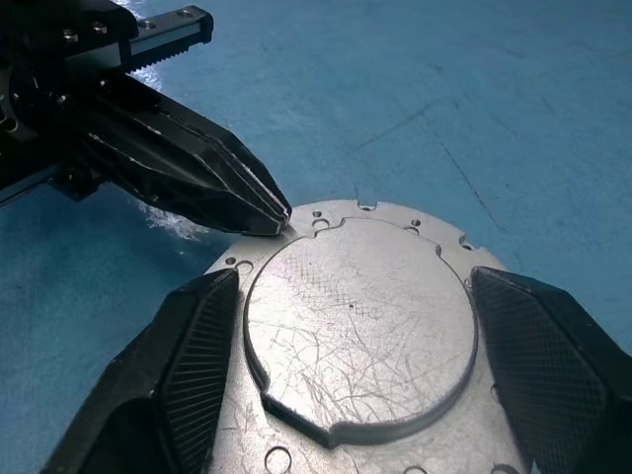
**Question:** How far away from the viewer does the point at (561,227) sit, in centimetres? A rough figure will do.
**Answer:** 17 centimetres, roughly.

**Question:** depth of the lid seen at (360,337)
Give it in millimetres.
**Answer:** I'd estimate 90 millimetres.

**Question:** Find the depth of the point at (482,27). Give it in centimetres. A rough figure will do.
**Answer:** About 29 centimetres from the camera.

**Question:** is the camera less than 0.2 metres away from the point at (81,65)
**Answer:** Yes.

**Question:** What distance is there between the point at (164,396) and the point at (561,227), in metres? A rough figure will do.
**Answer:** Roughly 0.17 metres in a straight line.

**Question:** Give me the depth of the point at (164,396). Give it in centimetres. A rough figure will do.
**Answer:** 6 centimetres, roughly.

